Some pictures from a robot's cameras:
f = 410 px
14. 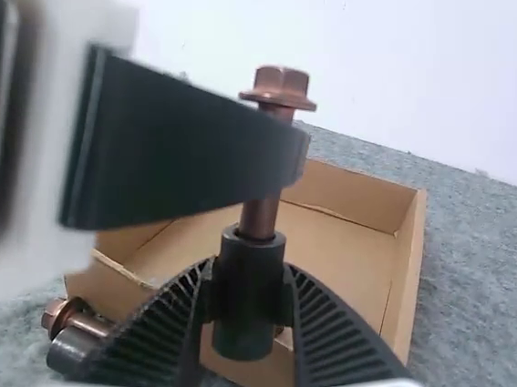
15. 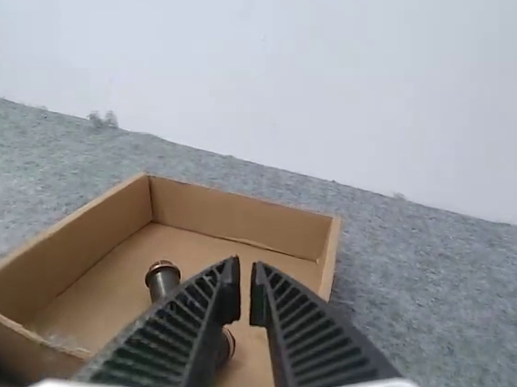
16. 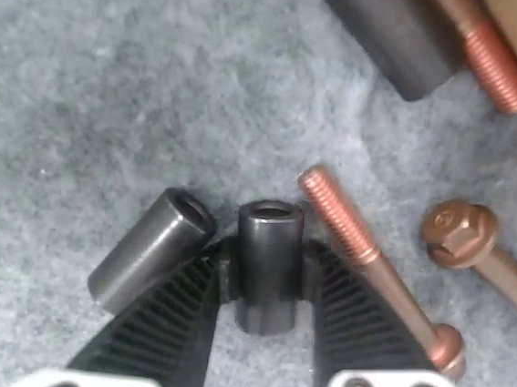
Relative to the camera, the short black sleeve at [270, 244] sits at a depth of eleven centimetres.
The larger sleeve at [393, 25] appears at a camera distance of nine centimetres.
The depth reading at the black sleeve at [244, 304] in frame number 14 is eleven centimetres.
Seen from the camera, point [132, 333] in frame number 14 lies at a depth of nine centimetres.
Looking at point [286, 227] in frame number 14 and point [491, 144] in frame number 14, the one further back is point [491, 144] in frame number 14.
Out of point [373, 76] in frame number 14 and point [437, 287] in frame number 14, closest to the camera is point [437, 287] in frame number 14.
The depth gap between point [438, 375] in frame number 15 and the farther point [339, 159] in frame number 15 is twenty-two centimetres.
